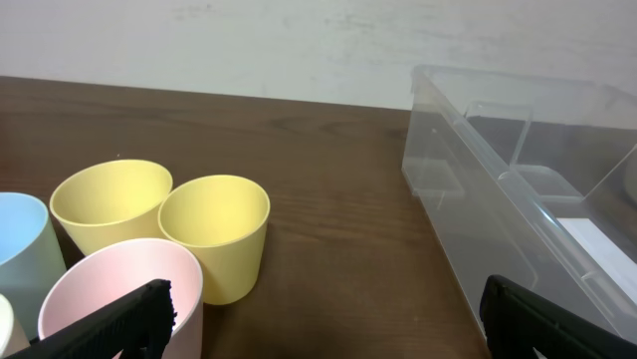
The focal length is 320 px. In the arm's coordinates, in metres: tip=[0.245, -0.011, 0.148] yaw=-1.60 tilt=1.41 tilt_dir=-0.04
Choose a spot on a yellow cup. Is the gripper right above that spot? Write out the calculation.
Yellow cup: at (215, 209)
Spot straight below the gripper: below the image
Offset right in the image: about -0.077 m
Offset up in the image: about 0.150 m
Image right, in the arm's axes = (cos(yaw), sin(yaw)) = (cos(-1.60), sin(-1.60)) = (-0.029, -1.000)
Image up, in the arm's axes = (-sin(yaw), cos(yaw)) = (1.000, -0.029)
Move = offset right * image right + offset up * image up = -0.077 * (-0.029, -1.000) + 0.150 * (1.000, -0.029) = (0.152, 0.073) m
Target = tip + move = (0.245, -0.011) + (0.152, 0.073) = (0.397, 0.062) m
Distance to move = sqrt(0.152^2 + 0.073^2) = 0.169 m
Lined up (within 0.02 m)? 0.169 >= 0.02, so no
